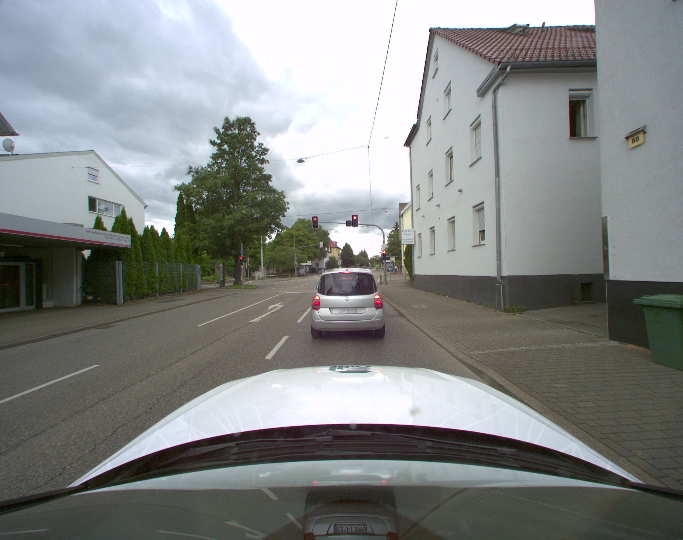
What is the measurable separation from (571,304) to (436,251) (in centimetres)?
609

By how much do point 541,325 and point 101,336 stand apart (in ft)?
37.0

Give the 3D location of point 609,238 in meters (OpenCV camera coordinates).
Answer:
(4.64, -0.52, 4.50)

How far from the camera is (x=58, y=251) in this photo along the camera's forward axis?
41.0 ft

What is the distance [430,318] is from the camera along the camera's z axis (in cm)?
743

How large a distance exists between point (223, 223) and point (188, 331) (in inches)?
679

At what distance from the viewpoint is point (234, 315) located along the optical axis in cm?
922

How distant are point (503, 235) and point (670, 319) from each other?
4.64m

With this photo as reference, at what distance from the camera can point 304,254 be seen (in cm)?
6290

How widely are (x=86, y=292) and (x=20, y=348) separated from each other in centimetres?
913

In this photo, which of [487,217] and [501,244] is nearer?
[501,244]

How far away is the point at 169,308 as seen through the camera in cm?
1173

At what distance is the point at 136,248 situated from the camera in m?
13.8

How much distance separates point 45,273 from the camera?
12421 millimetres

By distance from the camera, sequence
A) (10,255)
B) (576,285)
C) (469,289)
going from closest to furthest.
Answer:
(576,285) < (469,289) < (10,255)

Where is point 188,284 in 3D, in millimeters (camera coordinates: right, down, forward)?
(-11535, 1146, 18693)

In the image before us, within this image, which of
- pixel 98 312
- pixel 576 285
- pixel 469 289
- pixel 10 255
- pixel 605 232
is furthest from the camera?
pixel 10 255

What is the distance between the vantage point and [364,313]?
531 centimetres

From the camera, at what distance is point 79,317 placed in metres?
9.44

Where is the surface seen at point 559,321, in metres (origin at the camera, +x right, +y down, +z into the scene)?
(5.00, 1.23, 5.99)

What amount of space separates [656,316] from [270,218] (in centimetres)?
2681

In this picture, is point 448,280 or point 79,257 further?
point 79,257
